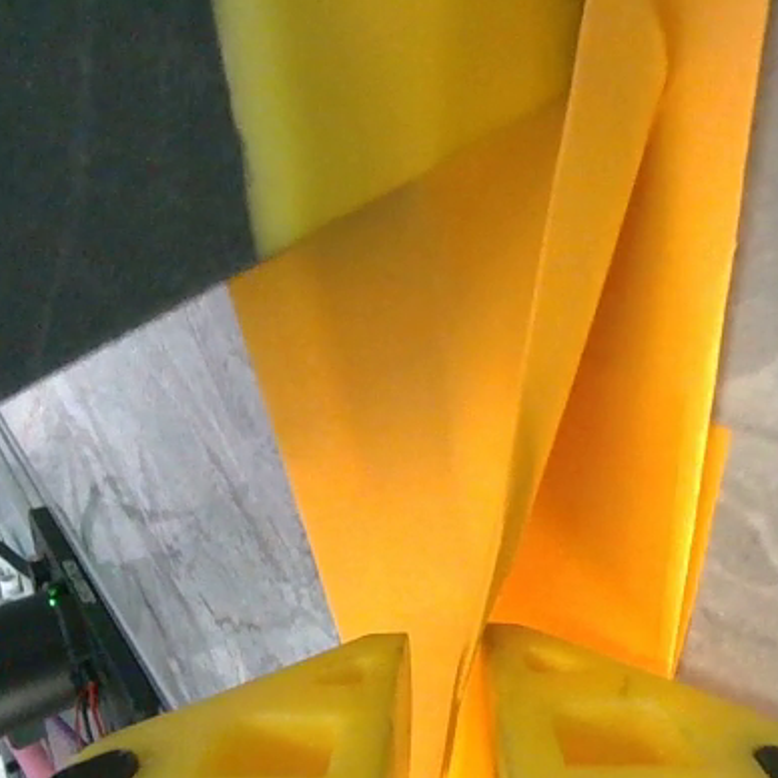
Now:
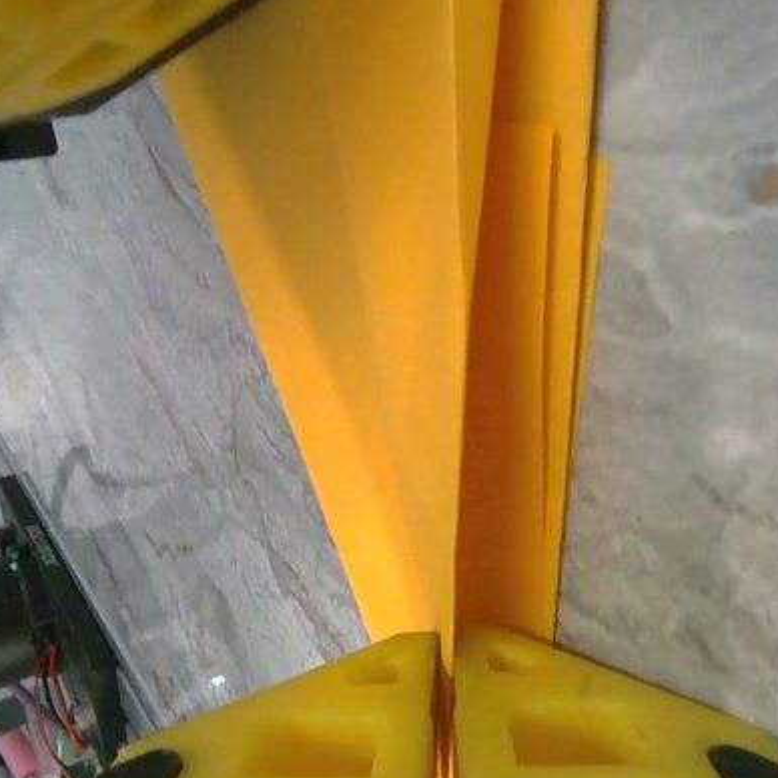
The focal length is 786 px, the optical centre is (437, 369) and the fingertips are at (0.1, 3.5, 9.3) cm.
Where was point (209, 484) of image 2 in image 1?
[283, 577]
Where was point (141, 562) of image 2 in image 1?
[196, 624]
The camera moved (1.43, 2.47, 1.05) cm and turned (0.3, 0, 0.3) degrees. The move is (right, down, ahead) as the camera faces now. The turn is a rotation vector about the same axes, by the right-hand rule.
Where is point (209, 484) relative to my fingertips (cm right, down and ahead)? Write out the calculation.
Match in image 1: (283, 577)
Lens distortion: small
With the camera's turn undone = (283, 577) rotated by (-0.3, 0, -0.3) degrees = (284, 582)
Disparity in y = 582 − 484 = 98 px
Pixels from centre = 582 − 369 = 213 px
Depth = (focal length × move down − pixels from centre × move ahead) / disparity = (786 × 2.47 − 213 × 1.05) / 98 = (1941.42 − 223.65) / 98 = 1717.77 / 98 = 17.5 cm
Right of the camera = (x − centre x) × depth / focal length = (209 − 437) × 17.5 / 786 = -5.1 cm
Down from the camera = (y − centre y) × depth / focal length = (484 − 369) × 17.5 / 786 = 2.6 cm
Offset = (right, down, depth) − fingertips = (-5.1, 2.6, 17.5) − (0.1, 3.5, 9.3) = (-5.2, -0.9, 8.2) cm
If I closed now, would that point be between the fingertips? no
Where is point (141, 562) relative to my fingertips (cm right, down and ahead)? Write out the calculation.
Match in image 1: (196, 624)
Lens distortion: small
With the camera's turn undone = (196, 624) rotated by (-0.3, 0, -0.3) degrees = (197, 630)
Disparity in y = 630 − 562 = 68 px
Pixels from centre = 630 − 369 = 261 px
Depth = (focal length × move down − pixels from centre × move ahead) / disparity = (786 × 2.47 − 261 × 1.05) / 68 = (1941.42 − 274.05) / 68 = 1667.37 / 68 = 24.5 cm
Right of the camera = (x − centre x) × depth / focal length = (141 − 437) × 24.5 / 786 = -9.2 cm
Down from the camera = (y − centre y) × depth / focal length = (562 − 369) × 24.5 / 786 = 6.0 cm
Offset = (right, down, depth) − fingertips = (-9.2, 6.0, 24.5) − (0.1, 3.5, 9.3) = (-9.3, 2.5, 15.2) cm
If I closed now, would that point be between the fingertips? no
